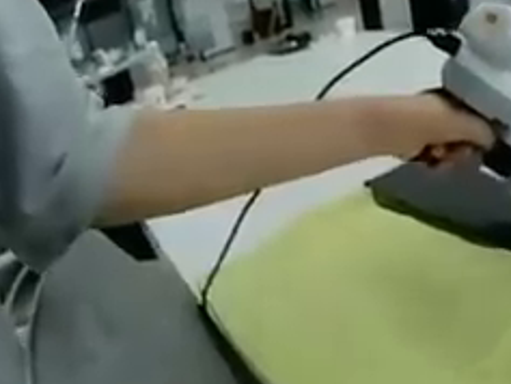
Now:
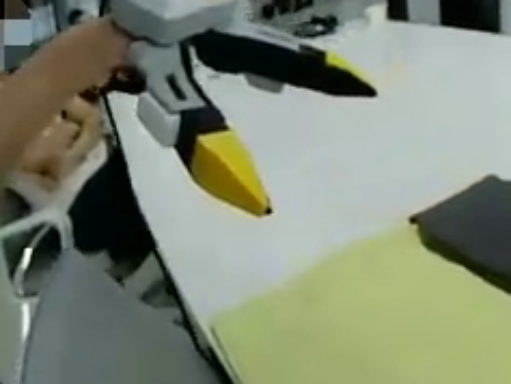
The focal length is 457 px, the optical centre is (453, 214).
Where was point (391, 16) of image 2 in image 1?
[364, 27]
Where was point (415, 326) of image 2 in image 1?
[366, 265]
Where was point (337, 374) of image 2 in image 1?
[299, 306]
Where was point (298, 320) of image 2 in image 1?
[270, 271]
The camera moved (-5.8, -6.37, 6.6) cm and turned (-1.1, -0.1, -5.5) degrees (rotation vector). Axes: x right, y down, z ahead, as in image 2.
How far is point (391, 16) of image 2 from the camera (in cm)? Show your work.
In image 1: (364, 27)
Lens distortion: too large to triangulate
Depth ≈ 365.4 cm
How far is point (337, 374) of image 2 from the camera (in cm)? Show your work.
In image 1: (299, 306)
Lens distortion: too large to triangulate
Depth ≈ 34.2 cm
